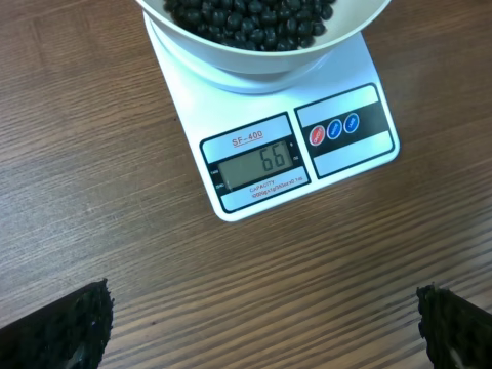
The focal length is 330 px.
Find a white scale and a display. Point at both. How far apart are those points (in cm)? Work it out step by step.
White scale: at (289, 131), depth ≈ 24.3 cm
Display: at (267, 160), depth ≈ 24.1 cm
Difference in the image plane ≈ 2.7 cm
Depth difference = 24.3 - 24.1 = 0.2 cm
Distance = √(difference in the image plane² + depth difference²) = √(2.7² + 0.2²) = 2.7 cm
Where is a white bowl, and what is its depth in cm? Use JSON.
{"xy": [280, 65], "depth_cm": 17.8}
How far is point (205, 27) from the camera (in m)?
0.212
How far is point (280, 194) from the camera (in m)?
0.244
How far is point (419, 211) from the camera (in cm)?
27.6
